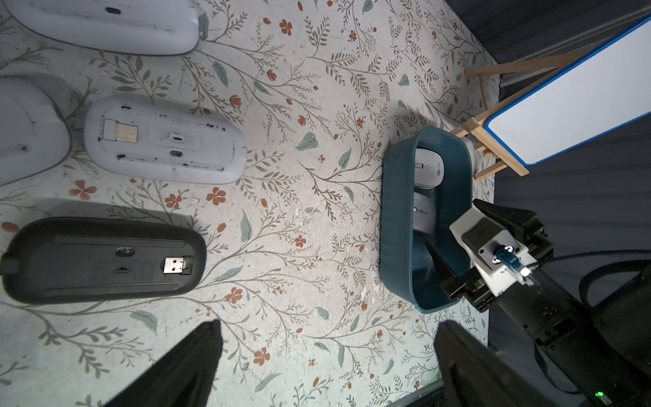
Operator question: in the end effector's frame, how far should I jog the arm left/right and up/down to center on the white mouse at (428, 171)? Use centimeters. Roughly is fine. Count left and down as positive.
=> [-16, 3]
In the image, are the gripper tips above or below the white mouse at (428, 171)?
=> below
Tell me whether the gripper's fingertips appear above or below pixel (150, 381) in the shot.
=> above
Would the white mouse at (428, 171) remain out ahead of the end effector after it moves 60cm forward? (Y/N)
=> N
